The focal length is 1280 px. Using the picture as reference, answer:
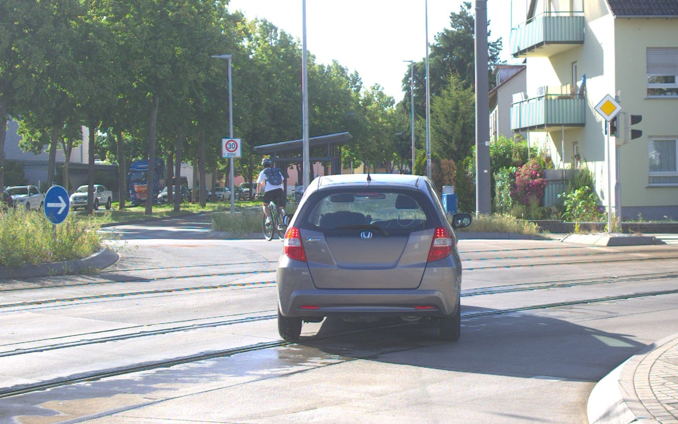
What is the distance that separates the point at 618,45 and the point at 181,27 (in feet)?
71.5

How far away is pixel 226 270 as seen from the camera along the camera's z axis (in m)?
19.7

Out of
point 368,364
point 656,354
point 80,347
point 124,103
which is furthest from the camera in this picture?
point 124,103

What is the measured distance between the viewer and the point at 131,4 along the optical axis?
55734 mm

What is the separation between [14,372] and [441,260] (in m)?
3.65

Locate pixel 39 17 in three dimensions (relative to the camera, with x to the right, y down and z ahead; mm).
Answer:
(-11048, -7110, 47169)

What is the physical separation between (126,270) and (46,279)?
1701 millimetres

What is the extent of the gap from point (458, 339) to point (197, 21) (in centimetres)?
4521

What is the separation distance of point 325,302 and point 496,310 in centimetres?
384

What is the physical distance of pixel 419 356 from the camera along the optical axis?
35.6ft

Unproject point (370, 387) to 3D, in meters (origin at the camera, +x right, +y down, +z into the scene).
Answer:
(0.23, 1.28, 9.36)

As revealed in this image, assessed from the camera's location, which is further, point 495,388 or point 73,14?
point 73,14

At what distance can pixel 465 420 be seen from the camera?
8.20 metres

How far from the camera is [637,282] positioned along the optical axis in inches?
688

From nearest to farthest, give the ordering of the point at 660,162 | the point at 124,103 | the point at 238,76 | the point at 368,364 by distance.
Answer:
the point at 368,364
the point at 660,162
the point at 124,103
the point at 238,76

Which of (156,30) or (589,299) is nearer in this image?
(589,299)

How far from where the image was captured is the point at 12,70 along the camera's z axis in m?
48.5

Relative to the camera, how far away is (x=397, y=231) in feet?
40.6

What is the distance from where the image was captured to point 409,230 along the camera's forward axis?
1234 cm

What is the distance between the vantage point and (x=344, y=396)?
9.04 meters

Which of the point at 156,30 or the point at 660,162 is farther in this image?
the point at 156,30

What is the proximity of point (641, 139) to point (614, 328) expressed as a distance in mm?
20080

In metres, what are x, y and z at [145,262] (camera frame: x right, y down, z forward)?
(-3.14, 0.81, 20.74)
